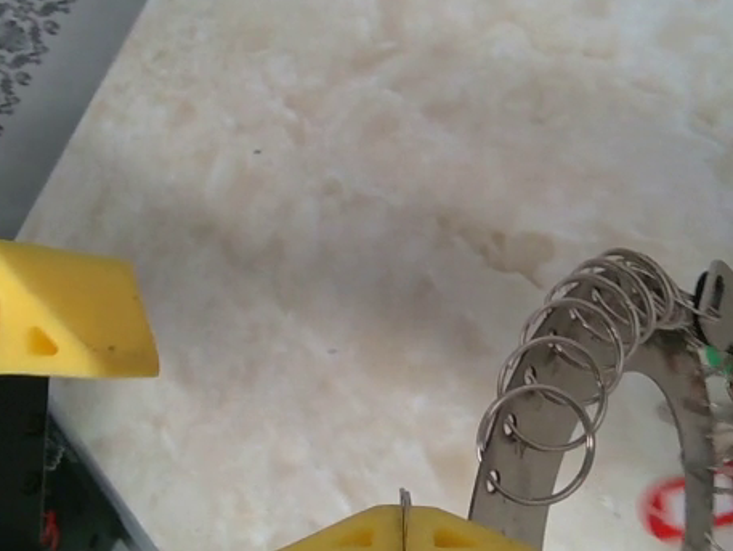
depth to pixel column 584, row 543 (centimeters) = 27
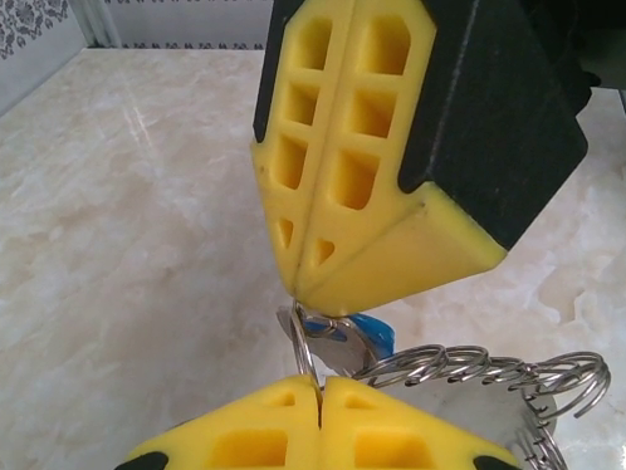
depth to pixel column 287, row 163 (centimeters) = 11
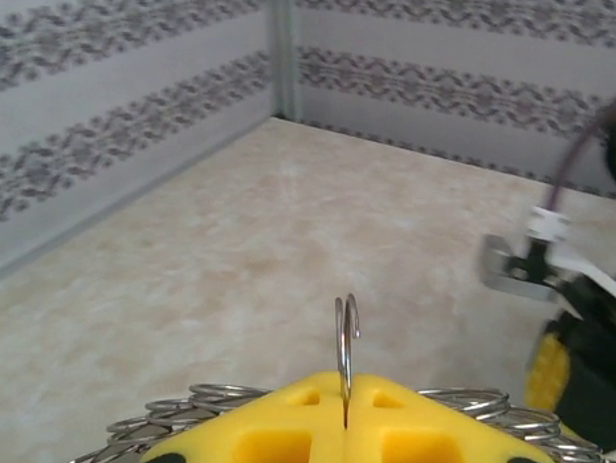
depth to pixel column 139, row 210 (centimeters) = 66
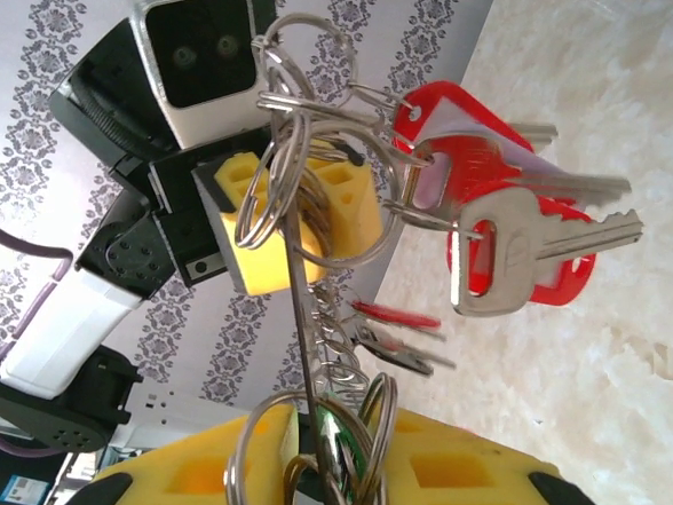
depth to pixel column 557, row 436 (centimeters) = 36
